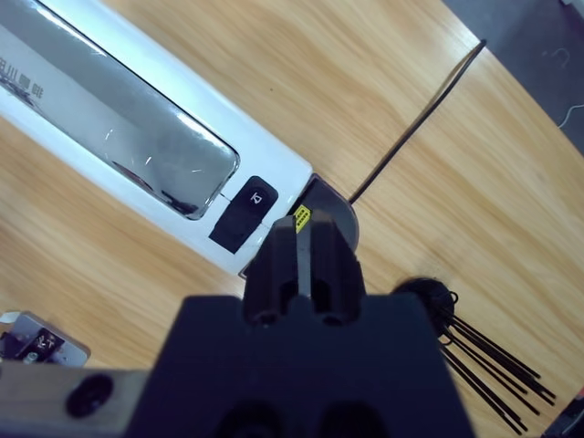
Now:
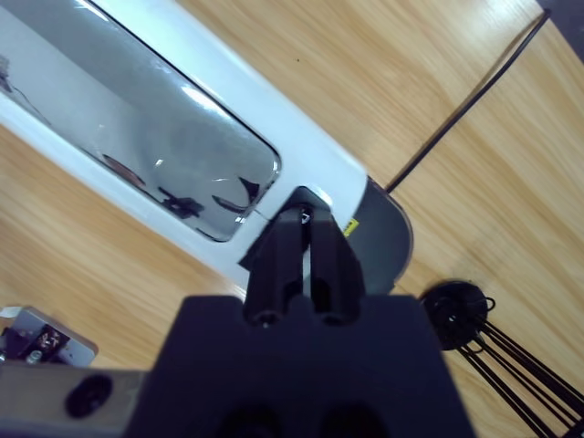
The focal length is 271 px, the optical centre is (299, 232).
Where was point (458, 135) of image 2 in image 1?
[412, 149]
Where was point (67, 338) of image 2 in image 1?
[62, 341]
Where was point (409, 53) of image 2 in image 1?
[365, 81]
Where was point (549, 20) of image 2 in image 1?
[485, 48]
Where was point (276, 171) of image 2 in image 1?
[235, 165]
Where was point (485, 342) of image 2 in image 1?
[454, 335]
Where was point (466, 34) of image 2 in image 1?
[413, 64]
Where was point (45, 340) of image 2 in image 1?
[41, 342]
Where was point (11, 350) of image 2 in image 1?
[9, 352]
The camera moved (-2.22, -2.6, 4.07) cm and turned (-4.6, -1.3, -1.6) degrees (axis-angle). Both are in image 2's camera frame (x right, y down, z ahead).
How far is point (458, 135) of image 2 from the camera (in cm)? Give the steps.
Match in image 1: (412, 149)
Lens distortion: small
Without the rotation = (412, 149) rotated by (4.6, 1.3, 1.6) degrees = (425, 127)
Shift in x = 425 - 458 = -33 px
Pixels from centre = 425 - 299 = 126 px
Depth = (focal length × move right - pixels from centre × move ahead) / shift = (271 × (-2.22) - 126 × 4.07) / (-33) = (-601.62 - 512.82) / (-33) = -1114.44 / (-33) = 33.8 cm
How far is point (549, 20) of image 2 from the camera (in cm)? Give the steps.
Match in image 1: (485, 48)
Lens distortion: too large to triangulate
Estimated depth ≈ 30.9 cm
